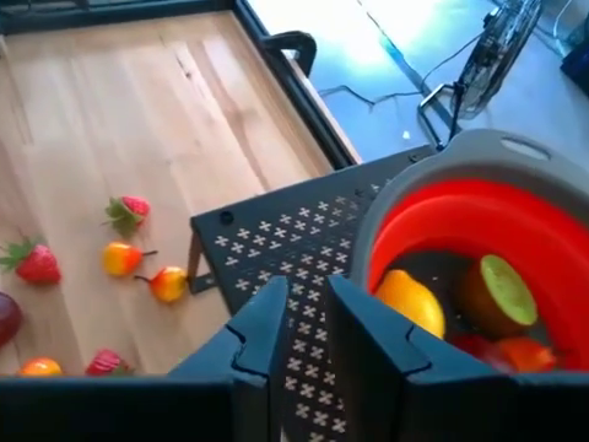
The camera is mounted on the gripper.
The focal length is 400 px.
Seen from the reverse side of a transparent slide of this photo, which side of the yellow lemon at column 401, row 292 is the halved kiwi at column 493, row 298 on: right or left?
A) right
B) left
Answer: B)
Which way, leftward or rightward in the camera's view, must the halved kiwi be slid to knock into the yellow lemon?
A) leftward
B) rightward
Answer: A)
